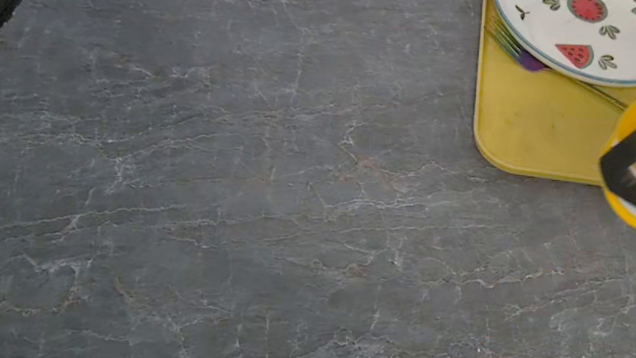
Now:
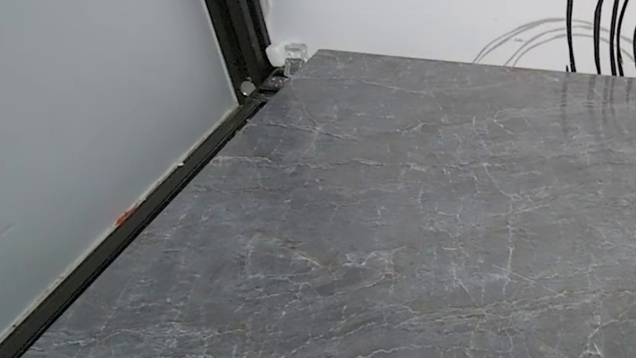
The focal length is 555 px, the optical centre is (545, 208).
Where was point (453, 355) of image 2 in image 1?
[254, 140]
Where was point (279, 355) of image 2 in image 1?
[130, 135]
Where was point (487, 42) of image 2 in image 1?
out of view
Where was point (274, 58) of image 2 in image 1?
out of view
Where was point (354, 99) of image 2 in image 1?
out of view
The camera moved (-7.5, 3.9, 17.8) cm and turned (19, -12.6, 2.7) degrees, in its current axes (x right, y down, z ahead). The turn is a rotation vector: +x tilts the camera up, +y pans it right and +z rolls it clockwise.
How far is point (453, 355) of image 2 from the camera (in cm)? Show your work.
Match in image 1: (254, 140)
Lens distortion: small, but non-square pixels can throw off triangulation
Depth: about 25.0 cm
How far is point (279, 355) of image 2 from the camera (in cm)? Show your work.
Match in image 1: (130, 135)
Lens distortion: small, but non-square pixels can throw off triangulation
Depth: about 24.6 cm
